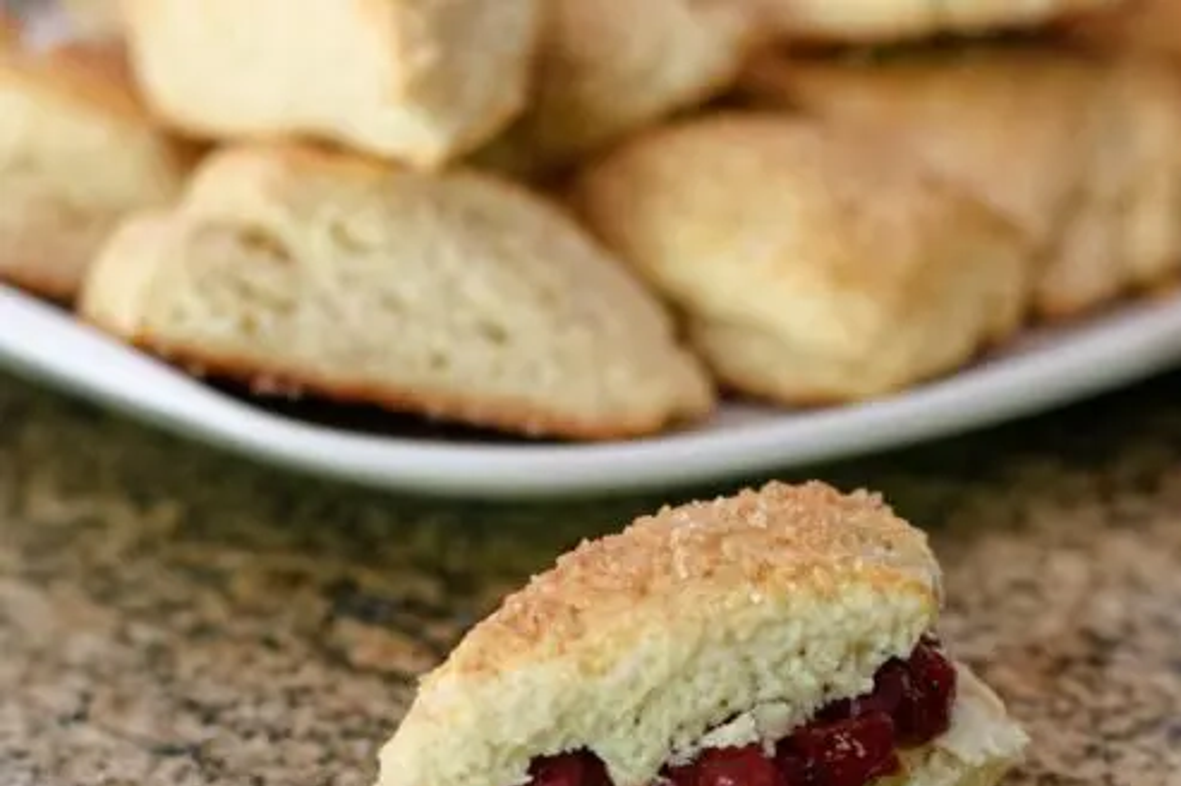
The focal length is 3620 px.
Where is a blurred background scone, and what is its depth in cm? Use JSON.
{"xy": [398, 295], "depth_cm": 51.5}
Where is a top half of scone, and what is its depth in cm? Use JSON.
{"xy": [671, 643], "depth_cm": 40.8}
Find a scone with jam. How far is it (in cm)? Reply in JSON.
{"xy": [695, 729], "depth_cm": 41.4}
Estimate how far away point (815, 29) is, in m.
0.565
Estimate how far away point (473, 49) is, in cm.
52.0
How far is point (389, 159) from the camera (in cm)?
52.6
